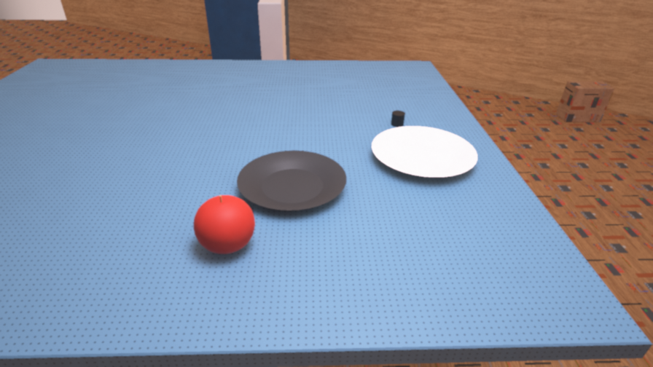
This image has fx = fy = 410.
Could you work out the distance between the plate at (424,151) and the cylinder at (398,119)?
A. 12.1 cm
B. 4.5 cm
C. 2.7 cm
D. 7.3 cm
A. 12.1 cm

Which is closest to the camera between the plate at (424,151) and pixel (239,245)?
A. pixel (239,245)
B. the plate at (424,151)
A. pixel (239,245)

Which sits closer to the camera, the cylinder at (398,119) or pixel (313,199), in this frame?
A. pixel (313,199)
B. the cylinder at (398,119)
A. pixel (313,199)

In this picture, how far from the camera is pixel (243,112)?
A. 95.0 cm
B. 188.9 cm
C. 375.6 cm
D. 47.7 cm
A. 95.0 cm

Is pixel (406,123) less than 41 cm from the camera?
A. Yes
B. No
B. No

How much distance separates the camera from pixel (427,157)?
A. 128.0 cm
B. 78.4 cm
B. 78.4 cm

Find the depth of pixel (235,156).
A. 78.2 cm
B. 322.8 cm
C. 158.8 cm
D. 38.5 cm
A. 78.2 cm

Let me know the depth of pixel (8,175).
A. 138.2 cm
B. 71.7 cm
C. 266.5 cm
B. 71.7 cm

